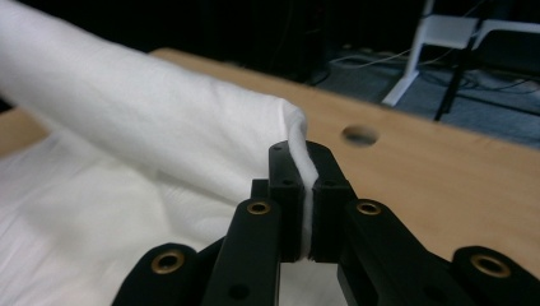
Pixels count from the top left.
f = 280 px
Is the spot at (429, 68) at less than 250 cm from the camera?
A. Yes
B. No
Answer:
A.
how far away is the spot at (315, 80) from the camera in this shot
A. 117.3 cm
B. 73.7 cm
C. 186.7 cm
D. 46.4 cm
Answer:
C.
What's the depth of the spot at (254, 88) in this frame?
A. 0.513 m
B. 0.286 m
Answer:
A.
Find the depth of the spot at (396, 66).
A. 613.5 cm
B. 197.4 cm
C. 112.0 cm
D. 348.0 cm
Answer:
B.
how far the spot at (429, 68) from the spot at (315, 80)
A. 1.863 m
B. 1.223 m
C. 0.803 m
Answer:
C.
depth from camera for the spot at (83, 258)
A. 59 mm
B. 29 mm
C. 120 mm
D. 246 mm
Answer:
D.
